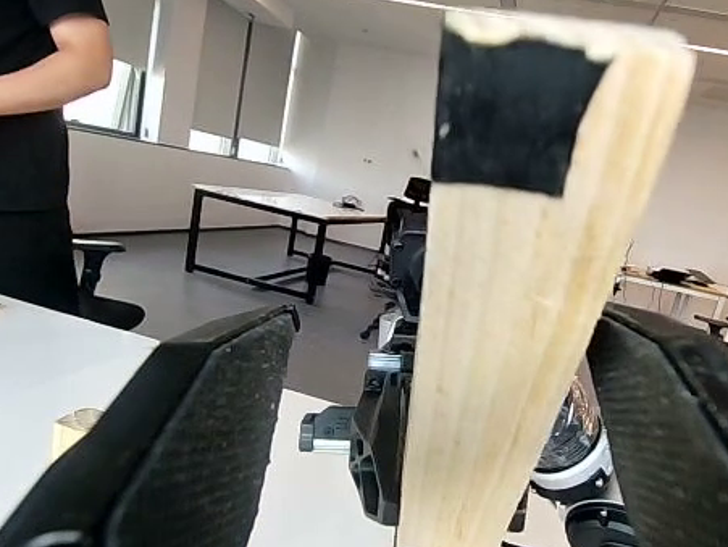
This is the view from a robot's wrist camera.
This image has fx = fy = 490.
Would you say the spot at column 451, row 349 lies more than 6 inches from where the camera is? no
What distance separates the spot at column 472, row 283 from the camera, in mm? It's 72 millimetres away.
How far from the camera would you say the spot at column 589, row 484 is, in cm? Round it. Looks like 27 centimetres.
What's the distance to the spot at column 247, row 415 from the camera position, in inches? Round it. I'd estimate 3 inches.
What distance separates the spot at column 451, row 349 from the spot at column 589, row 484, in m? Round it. 0.25 metres or so.
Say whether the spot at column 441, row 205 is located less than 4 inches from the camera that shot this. yes
